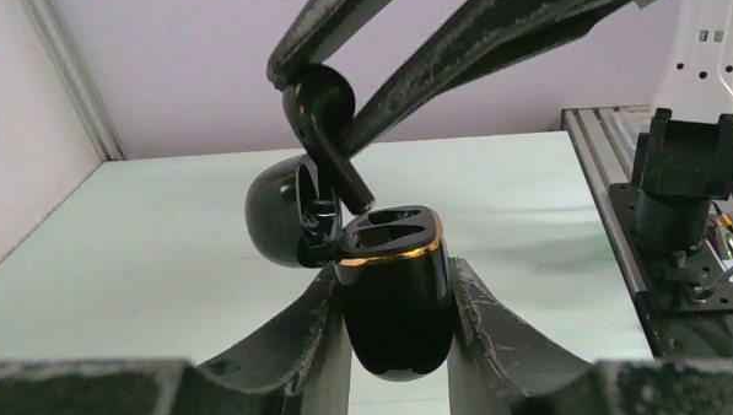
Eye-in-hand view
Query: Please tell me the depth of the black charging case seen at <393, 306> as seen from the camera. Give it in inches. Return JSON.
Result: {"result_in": 4.4}
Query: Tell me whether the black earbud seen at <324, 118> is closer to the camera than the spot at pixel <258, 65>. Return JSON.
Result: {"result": true}
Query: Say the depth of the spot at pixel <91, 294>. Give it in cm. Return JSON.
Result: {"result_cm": 59.3}
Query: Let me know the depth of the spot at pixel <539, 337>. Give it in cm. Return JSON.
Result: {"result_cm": 8.7}
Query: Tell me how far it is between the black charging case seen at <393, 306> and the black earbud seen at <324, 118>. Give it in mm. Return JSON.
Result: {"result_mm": 42}
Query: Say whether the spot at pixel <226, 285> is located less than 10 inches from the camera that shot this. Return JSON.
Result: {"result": false}
